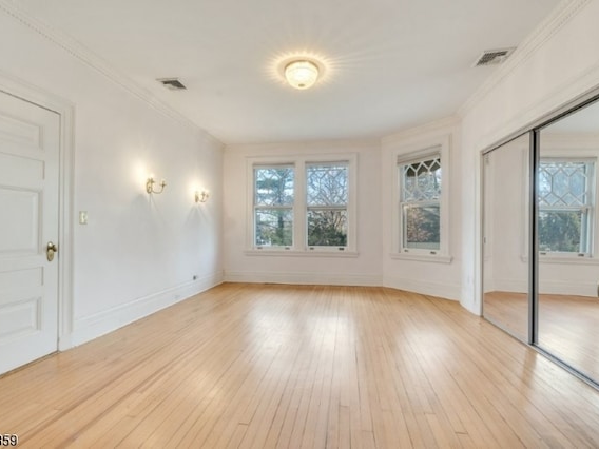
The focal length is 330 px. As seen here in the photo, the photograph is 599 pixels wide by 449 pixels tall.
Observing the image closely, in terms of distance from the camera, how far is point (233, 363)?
8.85 ft

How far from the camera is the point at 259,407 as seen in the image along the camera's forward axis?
204cm

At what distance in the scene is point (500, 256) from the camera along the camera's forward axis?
3757 mm

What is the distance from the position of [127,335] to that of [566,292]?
4.17m

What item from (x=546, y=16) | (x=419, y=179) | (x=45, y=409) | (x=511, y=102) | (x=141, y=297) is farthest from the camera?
(x=419, y=179)

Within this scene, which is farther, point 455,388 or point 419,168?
point 419,168

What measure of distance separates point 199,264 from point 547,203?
4782 millimetres

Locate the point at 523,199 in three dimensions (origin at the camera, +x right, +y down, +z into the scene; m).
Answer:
(2.25, -0.25, 3.31)

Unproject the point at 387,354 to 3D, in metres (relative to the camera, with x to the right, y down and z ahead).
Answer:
(0.77, 1.14, 2.87)

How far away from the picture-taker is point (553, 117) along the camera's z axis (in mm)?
2793

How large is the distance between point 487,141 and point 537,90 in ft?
3.40

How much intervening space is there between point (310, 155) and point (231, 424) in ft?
16.7

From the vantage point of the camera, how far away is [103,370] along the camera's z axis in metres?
2.54

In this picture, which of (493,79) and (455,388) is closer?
(455,388)

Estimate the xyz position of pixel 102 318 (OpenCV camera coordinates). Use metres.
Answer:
(-2.00, 0.96, 3.34)

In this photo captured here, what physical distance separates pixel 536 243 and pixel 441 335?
1259 millimetres

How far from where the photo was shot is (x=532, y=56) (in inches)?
116

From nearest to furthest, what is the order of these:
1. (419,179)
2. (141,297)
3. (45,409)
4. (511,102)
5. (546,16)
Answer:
1. (45,409)
2. (546,16)
3. (511,102)
4. (141,297)
5. (419,179)

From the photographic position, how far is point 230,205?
6573 mm

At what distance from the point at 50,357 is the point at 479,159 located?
496 centimetres

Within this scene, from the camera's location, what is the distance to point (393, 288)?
5.87m

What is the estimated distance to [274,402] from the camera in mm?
2105

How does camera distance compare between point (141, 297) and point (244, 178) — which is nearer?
point (141, 297)
